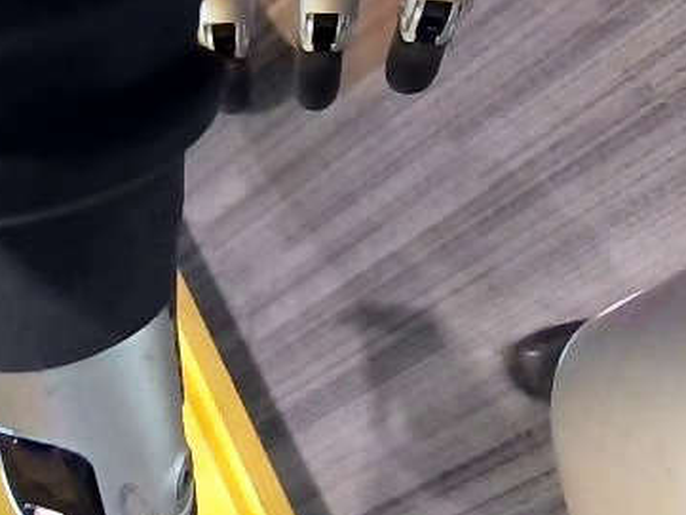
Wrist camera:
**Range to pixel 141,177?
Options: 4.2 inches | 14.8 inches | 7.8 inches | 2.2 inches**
2.2 inches

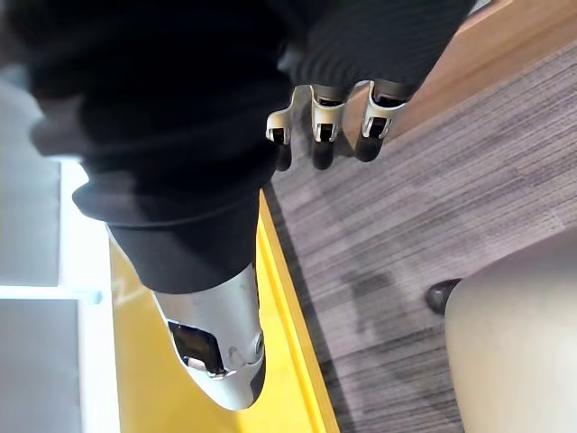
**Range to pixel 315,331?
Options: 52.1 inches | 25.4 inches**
25.4 inches

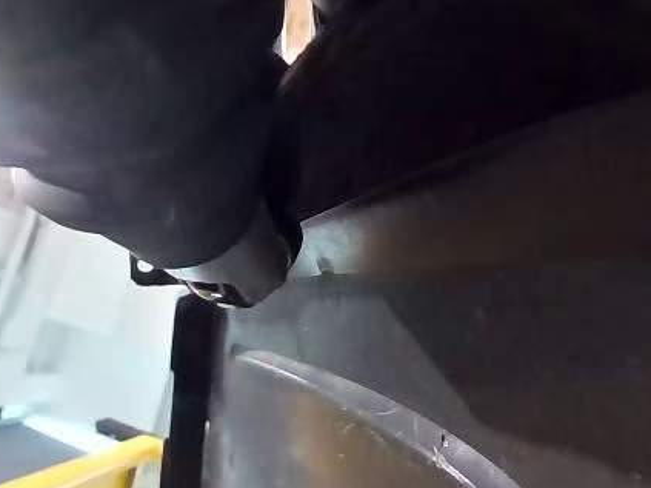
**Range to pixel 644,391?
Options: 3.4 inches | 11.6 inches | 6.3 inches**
3.4 inches

